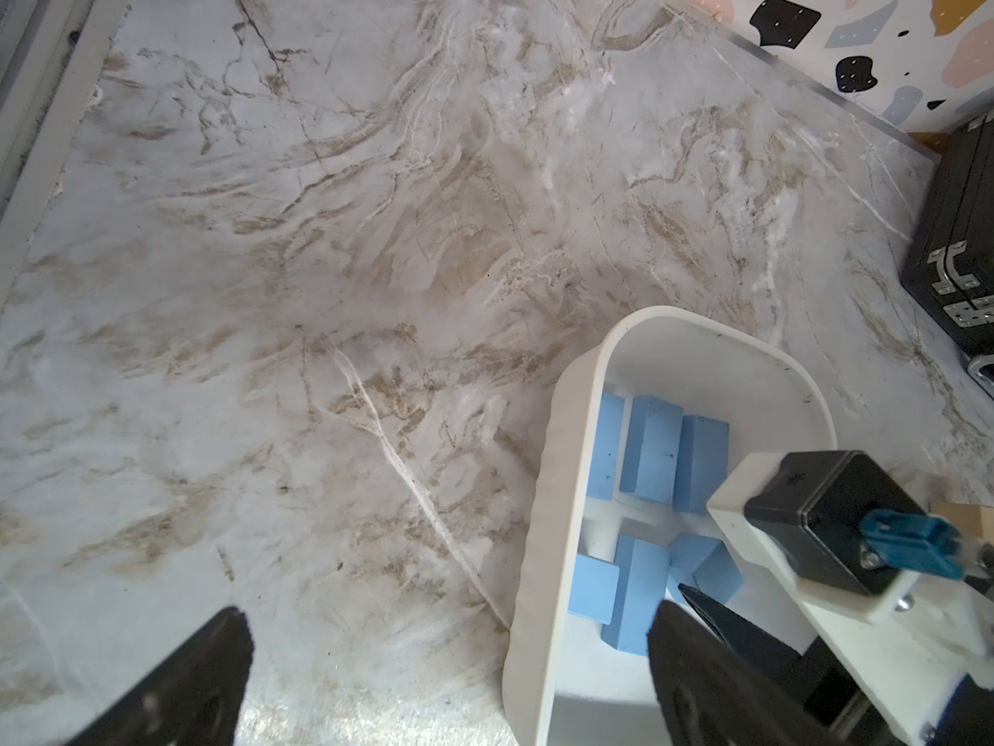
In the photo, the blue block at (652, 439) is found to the right of the gripper.
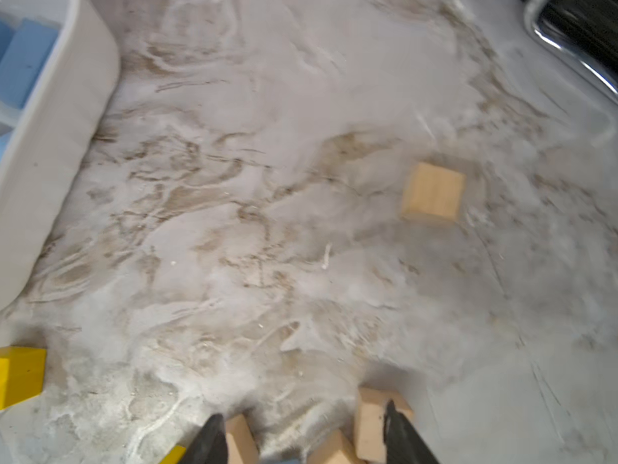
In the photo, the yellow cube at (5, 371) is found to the left of the gripper.
